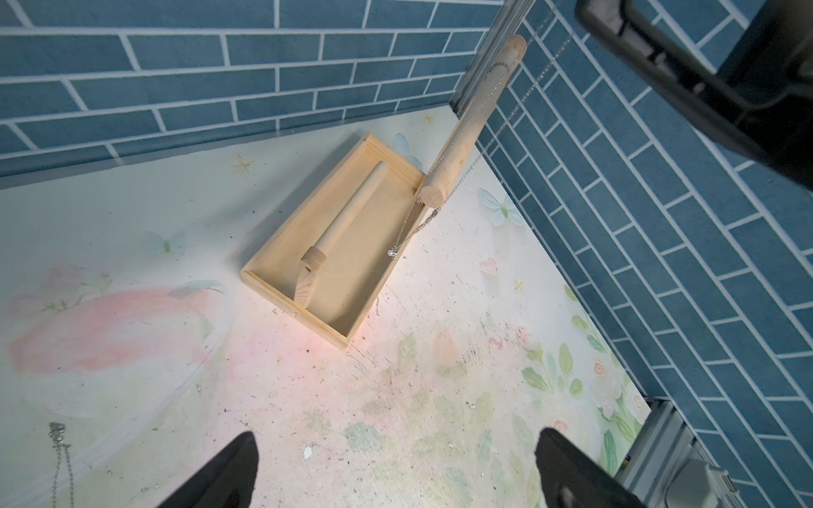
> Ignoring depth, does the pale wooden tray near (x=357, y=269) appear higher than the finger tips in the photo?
Yes
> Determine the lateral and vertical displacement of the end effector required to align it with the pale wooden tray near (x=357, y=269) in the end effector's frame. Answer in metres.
0.059m left and 0.097m down
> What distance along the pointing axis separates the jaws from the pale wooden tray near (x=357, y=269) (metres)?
About 0.312m
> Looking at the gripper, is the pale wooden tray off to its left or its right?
Left
